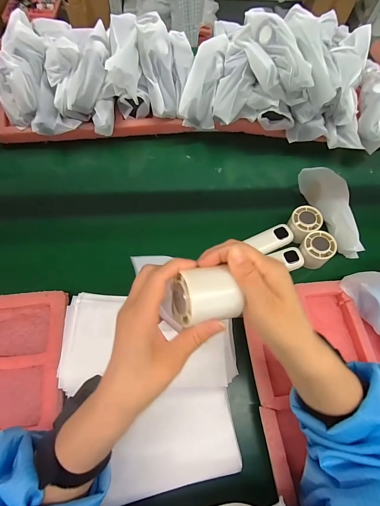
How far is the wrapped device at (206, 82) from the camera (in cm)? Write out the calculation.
Opposite edges: (213, 36), (197, 129)
Physical size ~ 20.7 cm
Apparent size = sqrt((213 - 197)**2 + (129 - 36)**2) = 94 px
Focal length ~ 270 px
Distance from the camera = focal length * physical size / apparent size = 270 * 20.7 / 94 = 59.5 cm
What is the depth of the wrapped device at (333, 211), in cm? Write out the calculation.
Opposite edges: (302, 169), (358, 257)
Physical size ~ 20.4 cm
Apparent size = sqrt((358 - 302)**2 + (257 - 169)**2) = 104 px
Distance from the camera = focal length * physical size / apparent size = 270 * 20.4 / 104 = 53.0 cm
